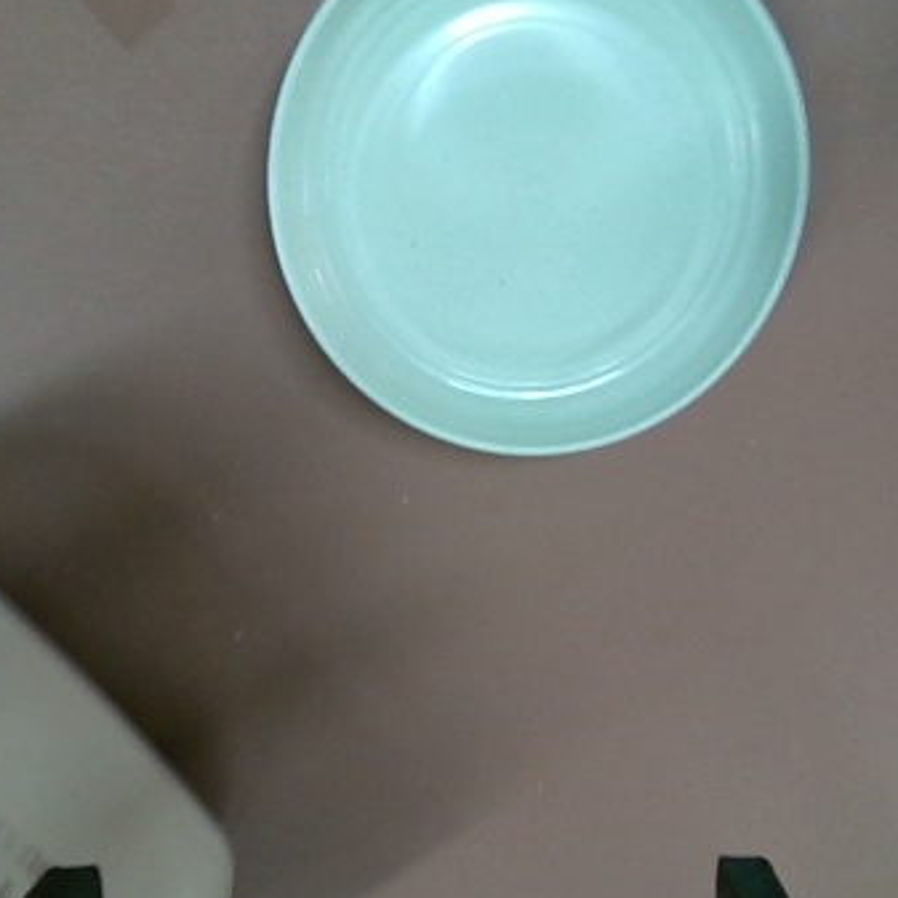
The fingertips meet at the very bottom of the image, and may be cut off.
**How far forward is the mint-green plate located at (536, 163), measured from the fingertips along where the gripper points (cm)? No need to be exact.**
It's 24 cm.

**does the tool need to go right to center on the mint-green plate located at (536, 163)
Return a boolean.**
true

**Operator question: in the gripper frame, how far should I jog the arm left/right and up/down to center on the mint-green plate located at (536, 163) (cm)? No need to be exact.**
Move the gripper 3 cm right and 17 cm up.

